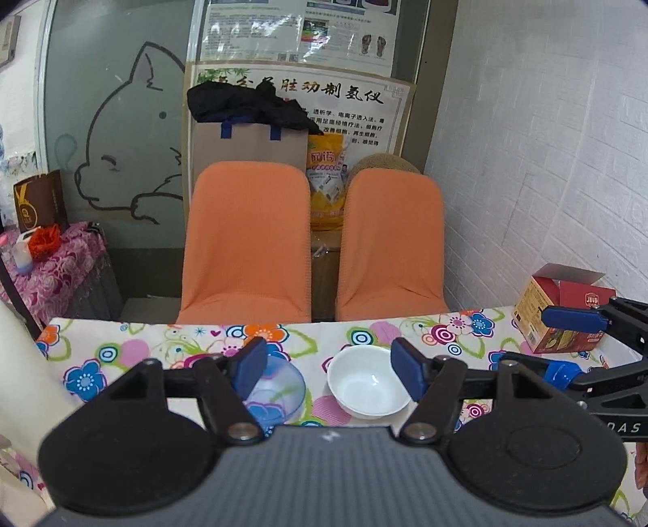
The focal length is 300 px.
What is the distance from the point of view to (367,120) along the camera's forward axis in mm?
1167

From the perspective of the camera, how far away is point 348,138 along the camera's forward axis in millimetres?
1201

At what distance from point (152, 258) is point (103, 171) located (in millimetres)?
514

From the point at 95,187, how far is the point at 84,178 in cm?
8.1

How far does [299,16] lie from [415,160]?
83.0cm

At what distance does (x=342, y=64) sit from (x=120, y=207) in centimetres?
118.9

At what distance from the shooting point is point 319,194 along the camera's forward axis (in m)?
1.16

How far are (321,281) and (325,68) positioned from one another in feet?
2.82

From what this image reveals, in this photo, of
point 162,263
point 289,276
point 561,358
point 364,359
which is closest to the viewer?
point 364,359

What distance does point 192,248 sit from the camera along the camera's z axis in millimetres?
784

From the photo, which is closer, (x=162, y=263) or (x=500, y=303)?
(x=500, y=303)

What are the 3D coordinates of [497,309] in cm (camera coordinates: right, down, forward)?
(36.5, 8.9, 60.3)

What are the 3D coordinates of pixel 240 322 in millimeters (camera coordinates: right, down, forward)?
(-259, 147, 792)

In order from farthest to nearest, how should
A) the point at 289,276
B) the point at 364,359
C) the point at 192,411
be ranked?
the point at 289,276, the point at 364,359, the point at 192,411

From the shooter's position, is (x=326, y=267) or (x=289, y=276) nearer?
(x=289, y=276)

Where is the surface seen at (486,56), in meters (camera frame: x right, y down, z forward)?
(0.561, -0.786, 0.803)

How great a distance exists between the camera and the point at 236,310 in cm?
82.6

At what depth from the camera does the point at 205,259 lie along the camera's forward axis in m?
0.80

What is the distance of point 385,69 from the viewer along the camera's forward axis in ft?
3.39

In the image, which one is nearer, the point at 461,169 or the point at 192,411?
the point at 192,411

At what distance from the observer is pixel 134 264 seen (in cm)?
131.2

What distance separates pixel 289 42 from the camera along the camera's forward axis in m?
0.92

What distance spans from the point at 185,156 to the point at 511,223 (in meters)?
1.23
